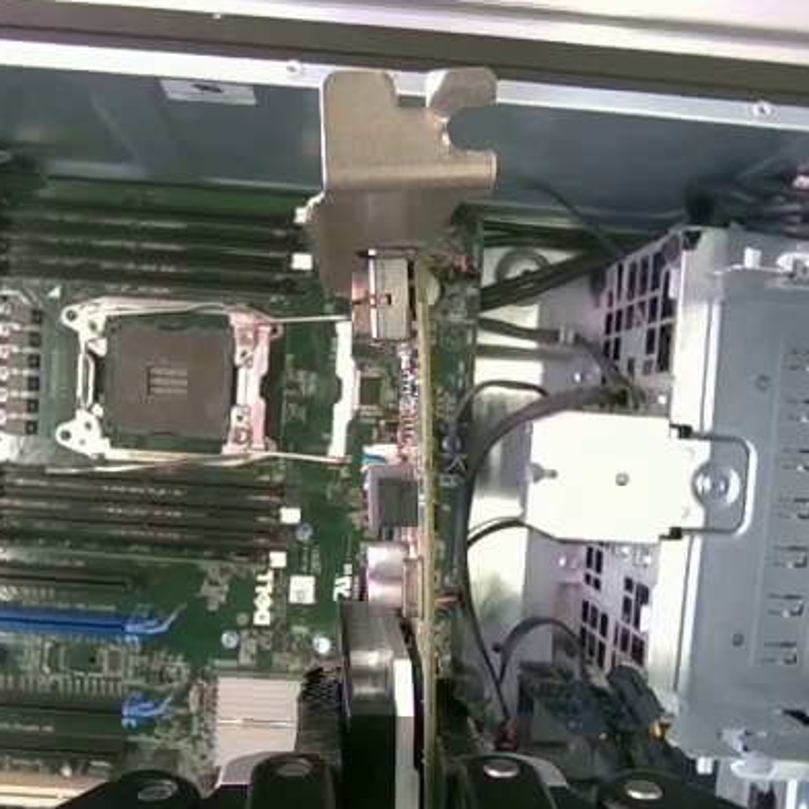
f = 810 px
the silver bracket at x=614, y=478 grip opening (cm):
4.8
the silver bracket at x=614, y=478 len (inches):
3.3
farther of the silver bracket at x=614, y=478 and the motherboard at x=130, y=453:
motherboard
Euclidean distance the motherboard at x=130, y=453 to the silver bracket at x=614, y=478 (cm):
21.6
